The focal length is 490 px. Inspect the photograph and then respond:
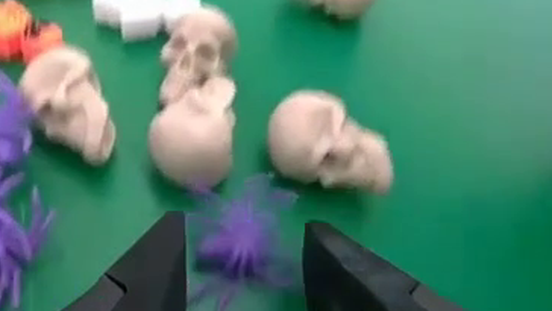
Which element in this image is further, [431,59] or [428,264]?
[431,59]

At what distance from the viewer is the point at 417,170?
149 millimetres

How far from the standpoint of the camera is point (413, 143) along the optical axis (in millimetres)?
155

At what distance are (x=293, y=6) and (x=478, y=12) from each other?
0.247ft

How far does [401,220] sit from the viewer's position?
0.137 meters

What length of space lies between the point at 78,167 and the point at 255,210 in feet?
0.157

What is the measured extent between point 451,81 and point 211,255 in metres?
0.107

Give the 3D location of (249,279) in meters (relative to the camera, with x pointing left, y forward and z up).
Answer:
(0.007, 0.118, -0.030)

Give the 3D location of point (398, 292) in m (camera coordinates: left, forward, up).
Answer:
(-0.017, 0.074, -0.020)

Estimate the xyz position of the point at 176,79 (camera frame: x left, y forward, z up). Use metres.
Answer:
(0.028, 0.137, 0.021)

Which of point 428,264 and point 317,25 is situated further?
point 317,25

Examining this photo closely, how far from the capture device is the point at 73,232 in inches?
4.44

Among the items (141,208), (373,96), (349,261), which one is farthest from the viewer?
(373,96)

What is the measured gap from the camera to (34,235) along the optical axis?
10.8 cm

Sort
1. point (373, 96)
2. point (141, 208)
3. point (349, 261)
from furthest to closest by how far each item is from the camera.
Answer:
point (373, 96) > point (141, 208) > point (349, 261)

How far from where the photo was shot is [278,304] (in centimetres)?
11.6

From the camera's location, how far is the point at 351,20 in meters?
0.188

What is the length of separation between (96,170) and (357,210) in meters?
0.070

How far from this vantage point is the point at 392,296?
73mm

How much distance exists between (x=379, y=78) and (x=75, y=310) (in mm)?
133

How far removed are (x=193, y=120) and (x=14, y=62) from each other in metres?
0.064

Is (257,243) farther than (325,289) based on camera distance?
Yes

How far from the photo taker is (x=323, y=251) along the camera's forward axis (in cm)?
9.0
